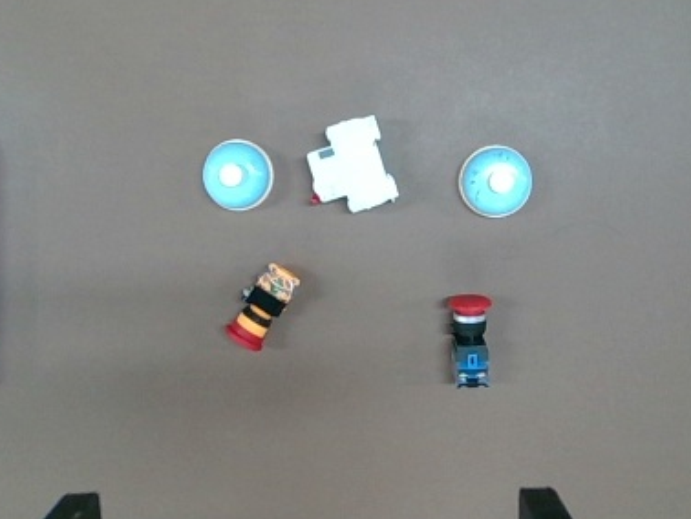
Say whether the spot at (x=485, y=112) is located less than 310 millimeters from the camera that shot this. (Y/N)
N
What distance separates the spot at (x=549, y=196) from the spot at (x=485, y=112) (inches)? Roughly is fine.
About 4 inches, straight-line.
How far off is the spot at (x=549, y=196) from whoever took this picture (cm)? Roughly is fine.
About 64 centimeters.
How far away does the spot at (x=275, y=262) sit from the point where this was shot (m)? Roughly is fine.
The spot at (x=275, y=262) sits about 0.66 meters away.
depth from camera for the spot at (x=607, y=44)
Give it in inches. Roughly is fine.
It's 24 inches away.
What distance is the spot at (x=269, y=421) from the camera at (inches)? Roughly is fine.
Its depth is about 27 inches.
